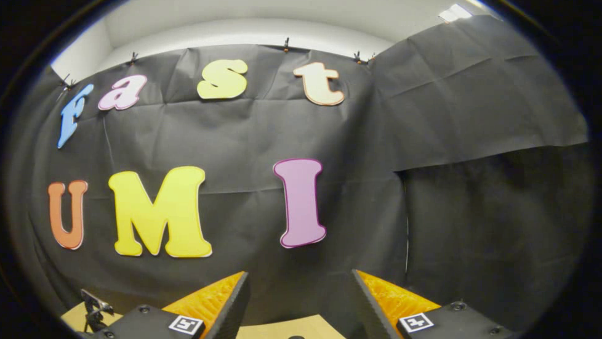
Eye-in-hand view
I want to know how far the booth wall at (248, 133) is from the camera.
~25.5 inches
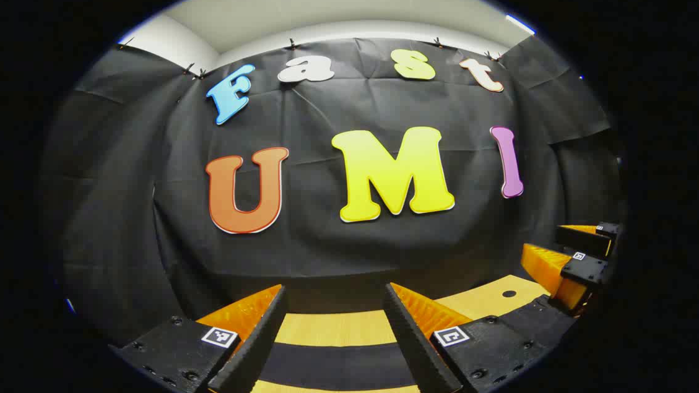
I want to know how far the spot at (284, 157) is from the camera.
~26.5 inches
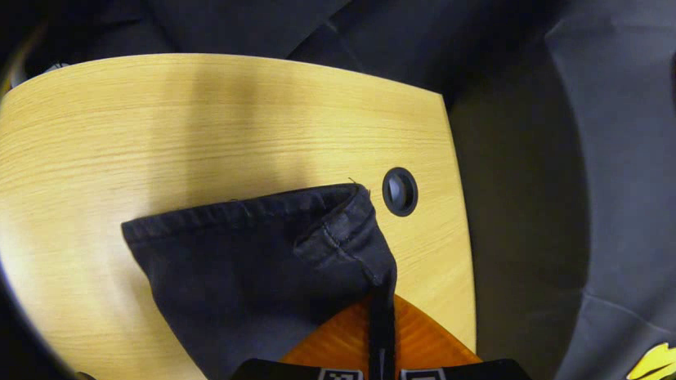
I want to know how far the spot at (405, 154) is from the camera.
~12.9 inches
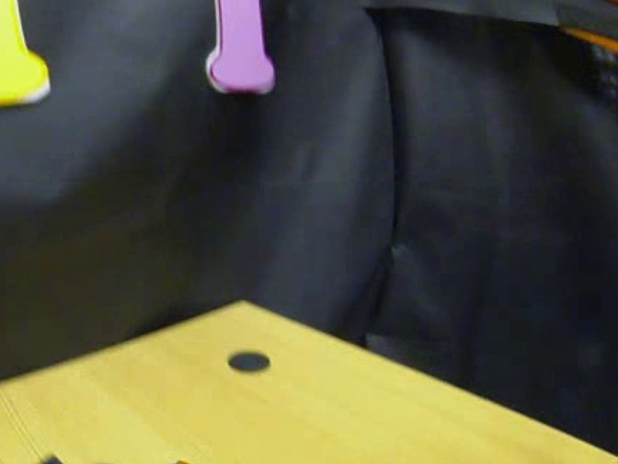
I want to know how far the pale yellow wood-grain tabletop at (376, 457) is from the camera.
~17.2 inches
